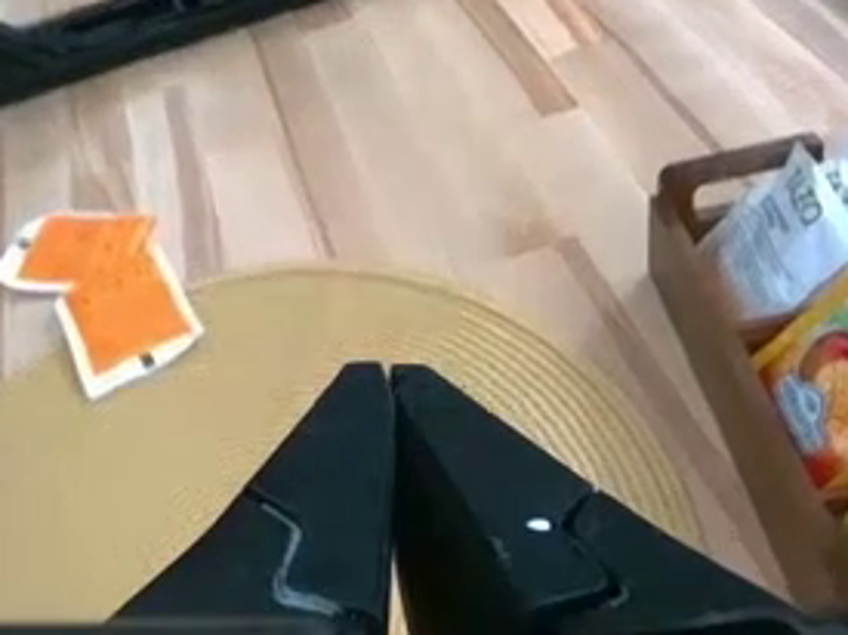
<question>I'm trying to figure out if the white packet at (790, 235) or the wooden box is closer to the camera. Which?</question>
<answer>The wooden box is closest.</answer>
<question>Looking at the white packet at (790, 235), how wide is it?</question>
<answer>Around 5.9 cm, I'd say.</answer>
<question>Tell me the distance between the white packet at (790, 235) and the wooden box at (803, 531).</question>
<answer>Estimated: 11.9 cm.</answer>
